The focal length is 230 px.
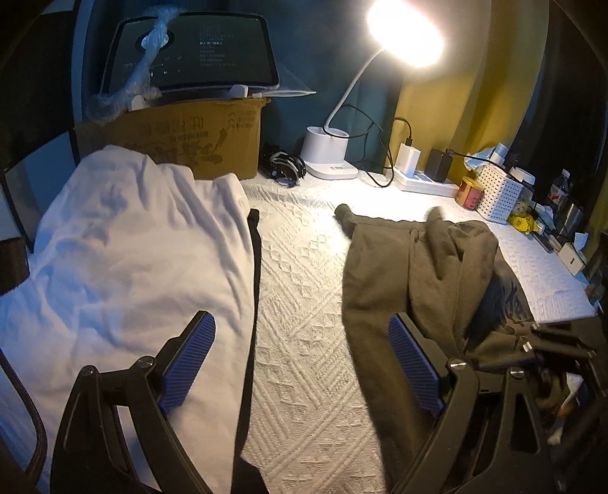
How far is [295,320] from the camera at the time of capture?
18.4 centimetres

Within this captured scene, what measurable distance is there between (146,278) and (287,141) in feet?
1.229

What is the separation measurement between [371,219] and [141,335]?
0.968 ft

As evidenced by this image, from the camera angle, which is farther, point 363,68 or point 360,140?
point 360,140

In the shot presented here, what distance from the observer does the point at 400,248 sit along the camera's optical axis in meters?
0.246

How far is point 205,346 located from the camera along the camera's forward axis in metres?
0.097

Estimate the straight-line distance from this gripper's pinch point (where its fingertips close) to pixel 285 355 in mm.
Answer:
53

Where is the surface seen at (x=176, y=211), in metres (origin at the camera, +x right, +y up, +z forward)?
(-0.129, 0.041, 0.214)

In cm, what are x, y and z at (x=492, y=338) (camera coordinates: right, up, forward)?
(18.6, -8.5, 15.8)

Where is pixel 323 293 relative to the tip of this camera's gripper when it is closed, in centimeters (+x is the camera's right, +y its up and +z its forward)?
(2.1, -0.4, 7.9)

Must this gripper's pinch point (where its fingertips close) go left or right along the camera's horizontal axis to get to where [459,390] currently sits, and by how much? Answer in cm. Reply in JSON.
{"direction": "right", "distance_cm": 5.1}

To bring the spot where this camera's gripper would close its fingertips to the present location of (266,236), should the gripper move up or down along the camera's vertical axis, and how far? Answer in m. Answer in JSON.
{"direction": "up", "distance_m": 0.051}

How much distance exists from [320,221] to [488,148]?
47.0cm

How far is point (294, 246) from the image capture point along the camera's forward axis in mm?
250

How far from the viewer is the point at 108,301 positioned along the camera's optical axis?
0.125 metres

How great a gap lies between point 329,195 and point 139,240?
0.270 metres

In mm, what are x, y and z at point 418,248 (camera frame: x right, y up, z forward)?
(133, 3, 241)

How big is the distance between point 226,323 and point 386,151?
1.508 ft

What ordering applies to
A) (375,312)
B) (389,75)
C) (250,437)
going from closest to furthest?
(250,437)
(375,312)
(389,75)

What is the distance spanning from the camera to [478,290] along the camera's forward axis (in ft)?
0.535

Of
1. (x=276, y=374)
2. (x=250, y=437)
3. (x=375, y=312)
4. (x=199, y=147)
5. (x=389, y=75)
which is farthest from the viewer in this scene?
(x=389, y=75)

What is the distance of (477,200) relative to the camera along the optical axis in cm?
40.8

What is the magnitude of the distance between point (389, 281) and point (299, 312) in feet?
0.307

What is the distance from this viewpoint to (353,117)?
0.396 metres

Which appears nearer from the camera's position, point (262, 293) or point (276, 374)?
point (276, 374)

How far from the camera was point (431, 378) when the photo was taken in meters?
0.062

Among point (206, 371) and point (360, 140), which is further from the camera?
point (360, 140)
